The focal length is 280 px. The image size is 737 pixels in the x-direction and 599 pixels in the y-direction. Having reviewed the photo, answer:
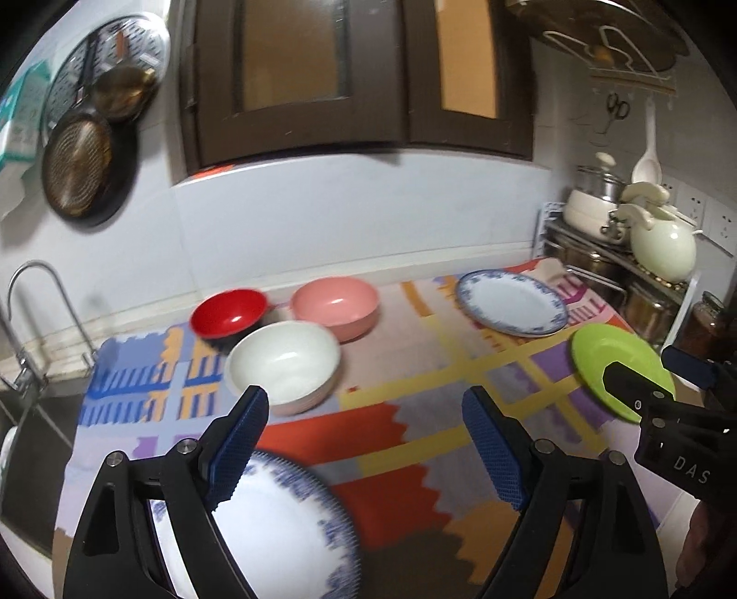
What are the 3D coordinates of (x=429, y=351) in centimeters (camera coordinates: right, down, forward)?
(8.8, 5.2, 37.7)

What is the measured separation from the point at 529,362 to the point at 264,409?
14.24 inches

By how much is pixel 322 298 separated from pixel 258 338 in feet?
0.445

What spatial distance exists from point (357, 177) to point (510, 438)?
1.396ft

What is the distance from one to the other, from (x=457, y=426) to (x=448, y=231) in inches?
14.59

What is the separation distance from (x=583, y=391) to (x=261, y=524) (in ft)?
1.320

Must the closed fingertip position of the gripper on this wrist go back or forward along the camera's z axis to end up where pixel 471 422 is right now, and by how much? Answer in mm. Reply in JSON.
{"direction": "back", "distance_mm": 32}

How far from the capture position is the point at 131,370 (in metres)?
0.342

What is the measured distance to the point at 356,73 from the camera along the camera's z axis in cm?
29.6

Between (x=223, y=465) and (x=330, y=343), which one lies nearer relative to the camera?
(x=223, y=465)

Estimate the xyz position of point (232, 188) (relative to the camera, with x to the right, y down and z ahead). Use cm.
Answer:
(-19.8, -18.6, 36.1)

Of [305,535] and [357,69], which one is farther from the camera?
[357,69]

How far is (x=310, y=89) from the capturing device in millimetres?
355

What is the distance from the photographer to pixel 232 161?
0.377 metres

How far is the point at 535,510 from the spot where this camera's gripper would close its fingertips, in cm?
9.5

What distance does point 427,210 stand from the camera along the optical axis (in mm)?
476

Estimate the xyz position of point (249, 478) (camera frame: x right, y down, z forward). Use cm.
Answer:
(-10.9, 15.6, 21.8)

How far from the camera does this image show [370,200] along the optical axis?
43.7 centimetres

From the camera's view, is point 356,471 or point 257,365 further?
point 257,365

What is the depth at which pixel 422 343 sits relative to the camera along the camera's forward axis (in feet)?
1.283

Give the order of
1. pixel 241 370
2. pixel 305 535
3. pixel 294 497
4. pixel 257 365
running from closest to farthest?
1. pixel 305 535
2. pixel 294 497
3. pixel 241 370
4. pixel 257 365

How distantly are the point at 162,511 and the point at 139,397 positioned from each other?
0.623 feet

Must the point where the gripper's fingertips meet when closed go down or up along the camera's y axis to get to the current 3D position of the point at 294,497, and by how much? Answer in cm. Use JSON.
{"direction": "down", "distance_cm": 12.6}

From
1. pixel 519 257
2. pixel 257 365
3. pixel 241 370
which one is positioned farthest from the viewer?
pixel 519 257

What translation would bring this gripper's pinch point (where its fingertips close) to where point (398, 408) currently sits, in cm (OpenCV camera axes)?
(3.7, 7.1, 17.0)

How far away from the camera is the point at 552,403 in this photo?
27.9cm

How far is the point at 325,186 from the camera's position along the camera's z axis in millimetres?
405
